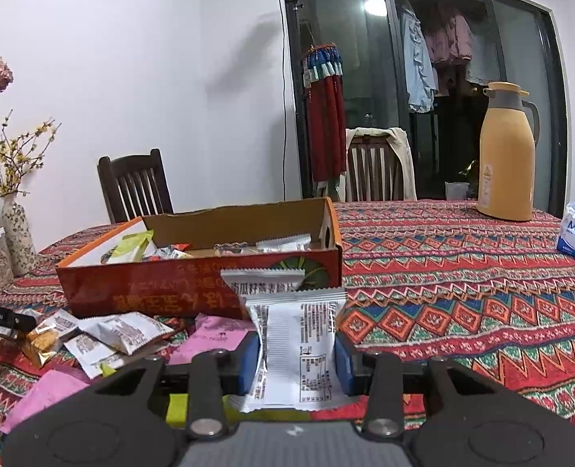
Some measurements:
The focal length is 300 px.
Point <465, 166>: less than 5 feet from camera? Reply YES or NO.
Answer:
NO.
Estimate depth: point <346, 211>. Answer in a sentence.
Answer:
Looking through the camera, point <346, 211> is about 2.2 feet away.
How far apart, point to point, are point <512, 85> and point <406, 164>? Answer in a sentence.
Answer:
In the real scene, point <512, 85> and point <406, 164> are separated by 3.8 feet, point to point.
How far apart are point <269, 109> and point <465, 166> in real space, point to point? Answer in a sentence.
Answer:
Taking depth into account, point <269, 109> and point <465, 166> are 8.8 feet apart.
